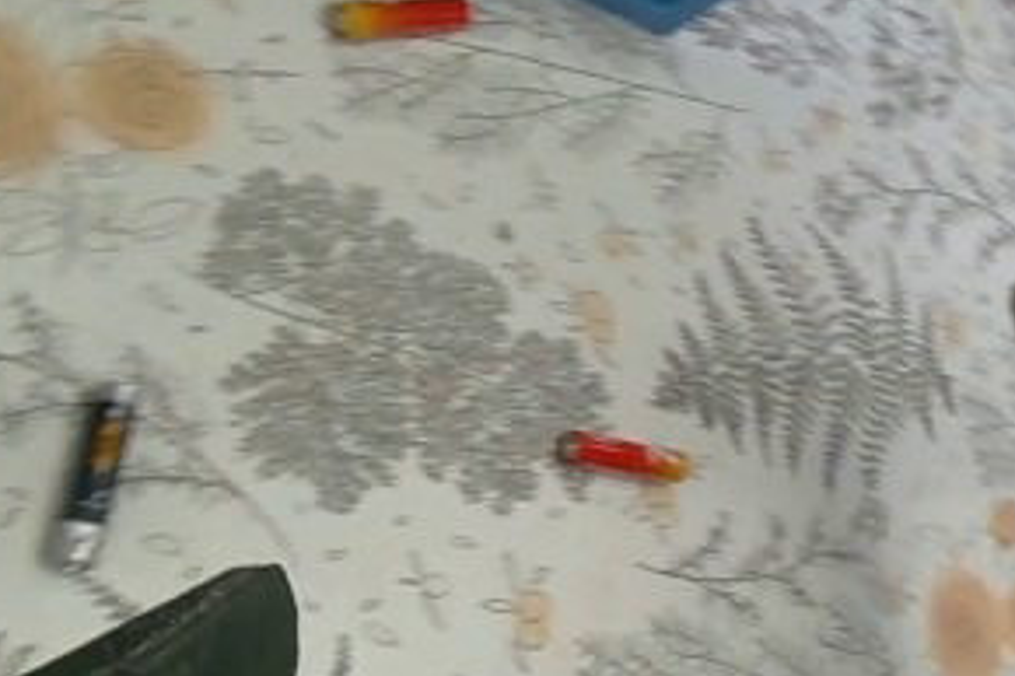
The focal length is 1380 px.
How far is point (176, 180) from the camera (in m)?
0.34
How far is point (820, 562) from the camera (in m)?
0.47
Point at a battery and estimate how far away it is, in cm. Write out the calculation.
Position in the image: (110, 415)
Edges: (69, 568), (118, 385)
Span in pixels = √((118 − 69)² + (568 − 385)²) = 189 px
Real span ≈ 4.2 cm
Depth = focal length × real span ÷ span in pixels = 1380 × 4.2 ÷ 189 = 30.7 cm
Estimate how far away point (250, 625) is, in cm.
14.0
